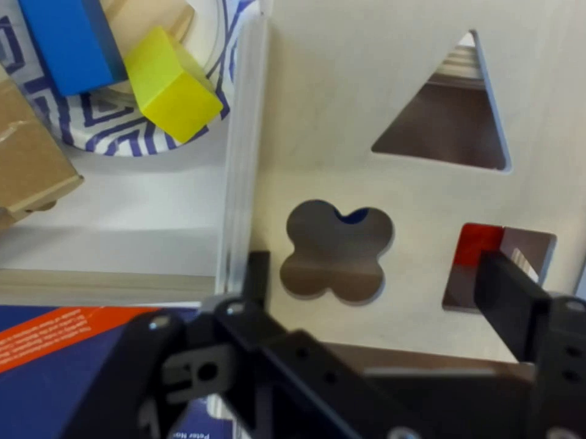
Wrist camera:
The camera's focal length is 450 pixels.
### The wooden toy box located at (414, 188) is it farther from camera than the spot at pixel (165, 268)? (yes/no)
no

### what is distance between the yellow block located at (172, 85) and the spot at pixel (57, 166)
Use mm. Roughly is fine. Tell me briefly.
Roughly 75 mm in a straight line.

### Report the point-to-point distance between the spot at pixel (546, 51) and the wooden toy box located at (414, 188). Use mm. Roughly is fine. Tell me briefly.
About 58 mm.

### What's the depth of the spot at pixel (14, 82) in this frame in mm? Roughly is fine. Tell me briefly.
Estimated at 216 mm.

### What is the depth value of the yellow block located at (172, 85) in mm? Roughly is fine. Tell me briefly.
I'd estimate 210 mm.

